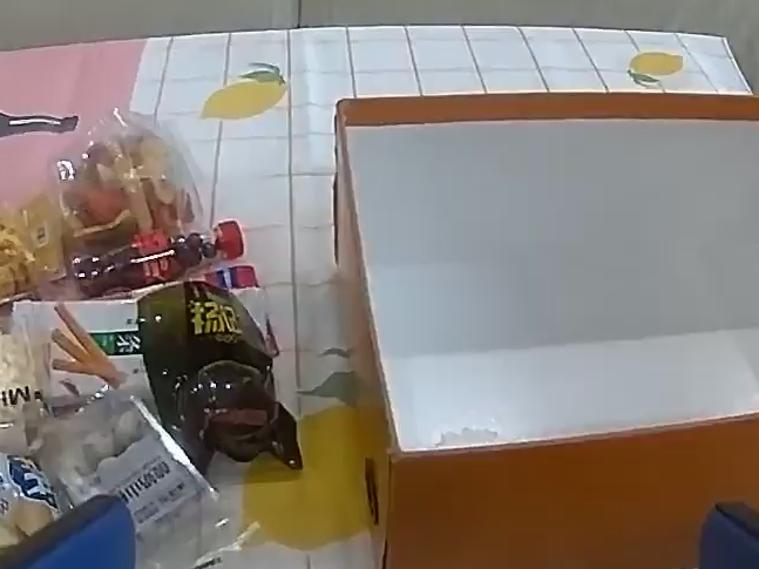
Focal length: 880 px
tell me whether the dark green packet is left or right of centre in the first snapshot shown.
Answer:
left
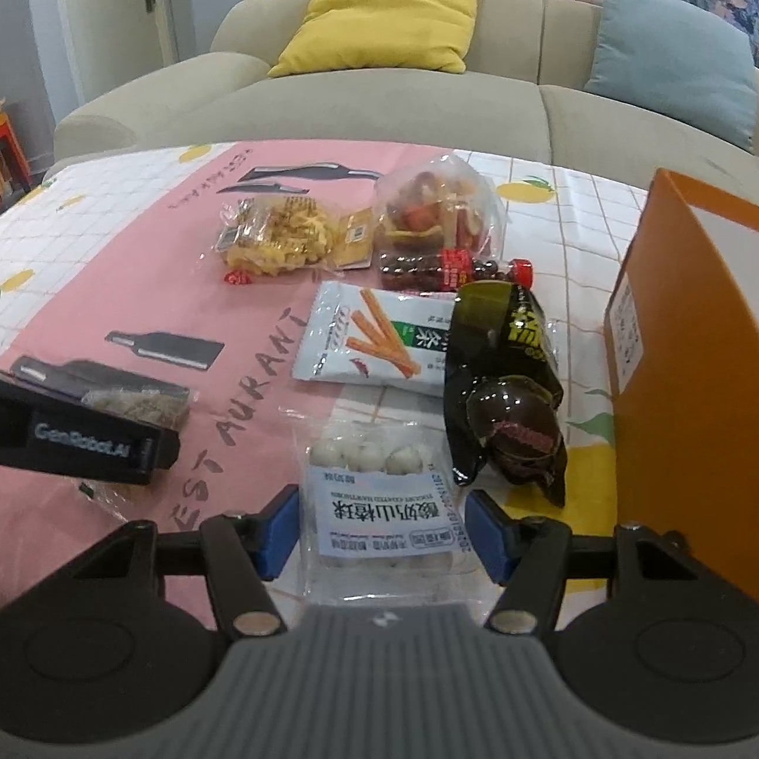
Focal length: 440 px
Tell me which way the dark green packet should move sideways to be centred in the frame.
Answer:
left
